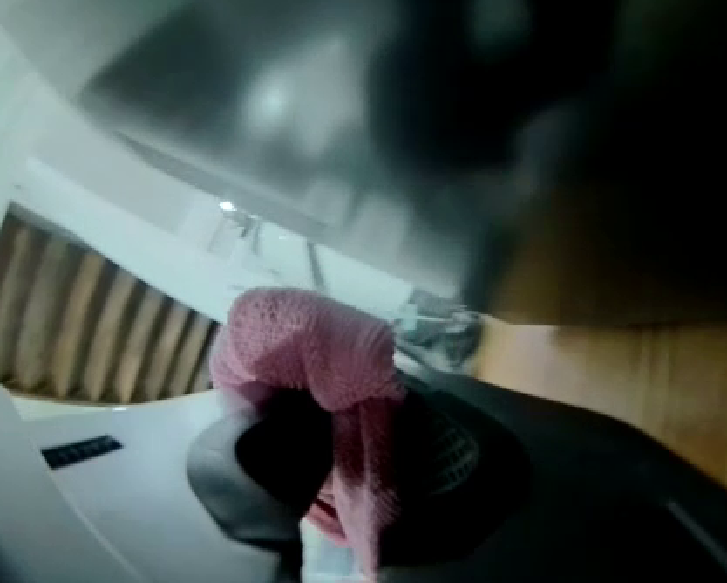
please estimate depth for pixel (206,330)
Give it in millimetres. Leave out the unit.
2359
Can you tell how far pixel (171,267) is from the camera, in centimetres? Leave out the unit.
88.0
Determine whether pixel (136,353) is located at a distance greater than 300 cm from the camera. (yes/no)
No.
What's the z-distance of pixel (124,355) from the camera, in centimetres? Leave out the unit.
173.3
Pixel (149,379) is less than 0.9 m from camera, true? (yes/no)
No.
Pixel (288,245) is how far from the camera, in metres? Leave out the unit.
1.227
